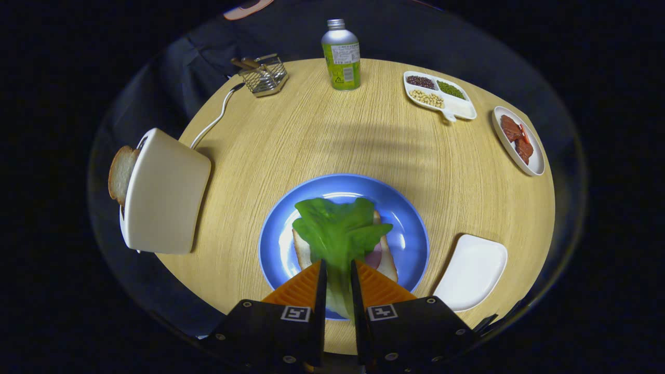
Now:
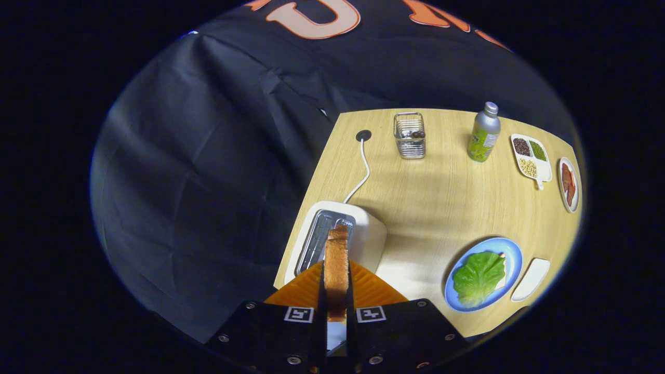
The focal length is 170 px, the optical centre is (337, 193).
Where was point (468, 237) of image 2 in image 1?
[306, 178]
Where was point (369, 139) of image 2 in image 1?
[239, 89]
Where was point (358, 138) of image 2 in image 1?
[231, 90]
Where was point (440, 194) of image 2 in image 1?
[277, 124]
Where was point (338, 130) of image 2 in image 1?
[222, 88]
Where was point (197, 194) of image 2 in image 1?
out of view
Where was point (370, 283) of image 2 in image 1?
on the gripper
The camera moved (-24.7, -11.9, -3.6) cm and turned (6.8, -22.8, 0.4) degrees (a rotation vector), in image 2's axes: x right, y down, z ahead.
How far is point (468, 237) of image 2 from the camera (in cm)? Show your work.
Match in image 1: (306, 178)
Lens distortion: too large to triangulate
Depth ≈ 29.2 cm
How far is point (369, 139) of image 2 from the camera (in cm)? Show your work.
Match in image 1: (239, 89)
Lens distortion: too large to triangulate
Depth ≈ 54.9 cm
